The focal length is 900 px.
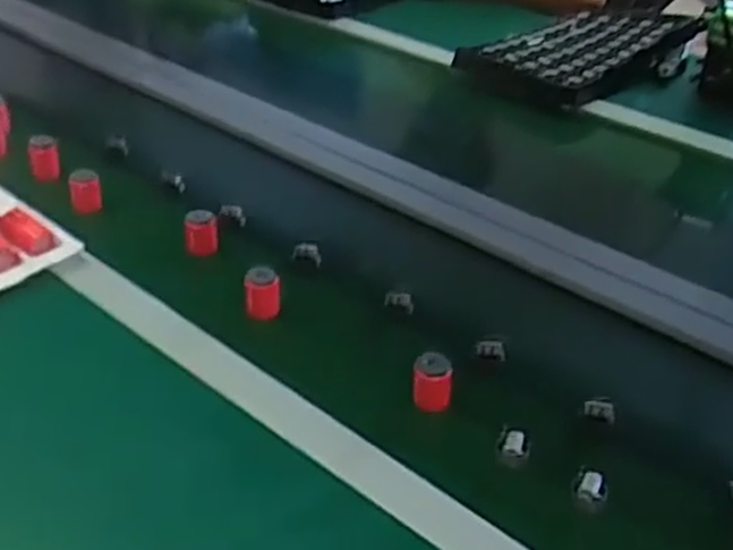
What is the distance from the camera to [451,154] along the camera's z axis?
2.060 m

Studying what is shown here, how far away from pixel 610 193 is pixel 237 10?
0.799m

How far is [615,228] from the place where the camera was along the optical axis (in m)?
1.399

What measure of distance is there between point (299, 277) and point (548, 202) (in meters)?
0.740

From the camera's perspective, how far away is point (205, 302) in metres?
0.959

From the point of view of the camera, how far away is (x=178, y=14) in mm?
2002

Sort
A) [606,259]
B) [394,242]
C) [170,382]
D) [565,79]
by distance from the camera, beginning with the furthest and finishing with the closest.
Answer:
[394,242] → [565,79] → [606,259] → [170,382]

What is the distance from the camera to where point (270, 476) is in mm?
719

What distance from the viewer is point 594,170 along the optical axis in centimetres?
143.2

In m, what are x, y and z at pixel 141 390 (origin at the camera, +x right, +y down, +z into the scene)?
(-0.194, 0.099, 0.777)

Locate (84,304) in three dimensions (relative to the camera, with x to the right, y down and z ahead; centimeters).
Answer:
(-25.6, 2.7, 81.9)

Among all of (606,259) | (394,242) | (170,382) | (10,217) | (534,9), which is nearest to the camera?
(170,382)

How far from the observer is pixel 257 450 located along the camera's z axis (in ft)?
2.384

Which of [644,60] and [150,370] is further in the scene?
[644,60]

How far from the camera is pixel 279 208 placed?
159.1 centimetres

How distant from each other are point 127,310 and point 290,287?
172 millimetres

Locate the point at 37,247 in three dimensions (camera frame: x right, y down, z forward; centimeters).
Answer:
(-32.0, -2.7, 87.8)

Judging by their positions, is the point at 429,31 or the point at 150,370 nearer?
the point at 150,370

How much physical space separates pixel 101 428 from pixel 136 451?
38 mm

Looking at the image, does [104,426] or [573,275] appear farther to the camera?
[573,275]

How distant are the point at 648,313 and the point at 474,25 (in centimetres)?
81.9

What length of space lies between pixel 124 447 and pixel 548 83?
2.595 feet

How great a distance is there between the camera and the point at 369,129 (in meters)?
2.277
